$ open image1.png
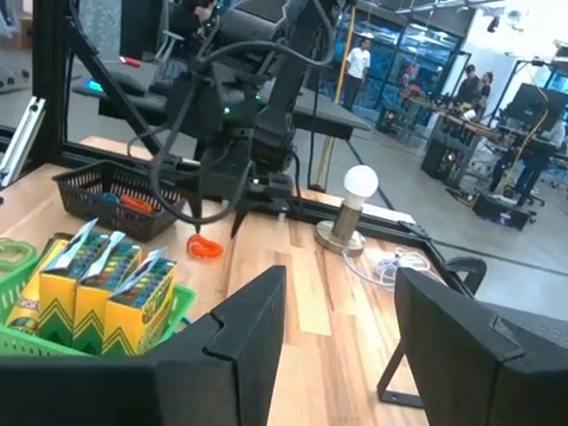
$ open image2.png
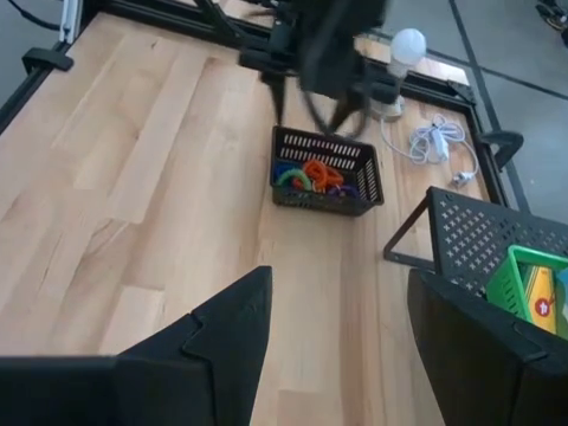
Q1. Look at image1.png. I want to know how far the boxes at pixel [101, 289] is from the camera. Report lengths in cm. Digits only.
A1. 30.2

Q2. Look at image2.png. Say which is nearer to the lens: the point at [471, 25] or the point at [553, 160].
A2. point at [553, 160]

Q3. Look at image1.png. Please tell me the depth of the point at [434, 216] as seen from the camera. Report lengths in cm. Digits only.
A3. 360.0

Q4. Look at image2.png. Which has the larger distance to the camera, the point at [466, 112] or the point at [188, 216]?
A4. point at [466, 112]

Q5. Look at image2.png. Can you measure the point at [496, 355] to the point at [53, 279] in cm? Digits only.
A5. 44.6

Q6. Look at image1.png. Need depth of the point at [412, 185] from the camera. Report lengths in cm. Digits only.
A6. 438.0

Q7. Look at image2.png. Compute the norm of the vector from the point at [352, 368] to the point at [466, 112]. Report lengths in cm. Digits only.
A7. 58.9

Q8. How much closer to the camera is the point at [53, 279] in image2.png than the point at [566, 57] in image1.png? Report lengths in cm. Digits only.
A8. 372.7

